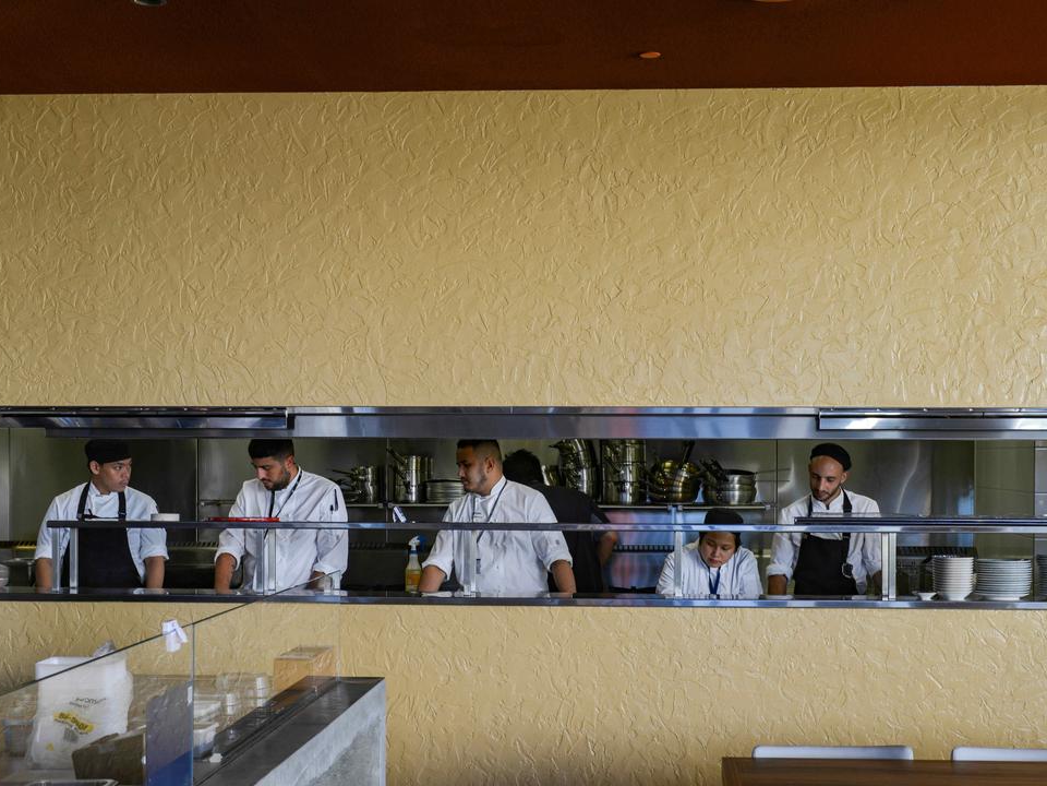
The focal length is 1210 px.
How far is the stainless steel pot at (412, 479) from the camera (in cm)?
565.6
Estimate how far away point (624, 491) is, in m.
5.582
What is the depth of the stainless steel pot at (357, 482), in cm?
563.7
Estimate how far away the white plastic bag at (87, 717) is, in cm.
191.6
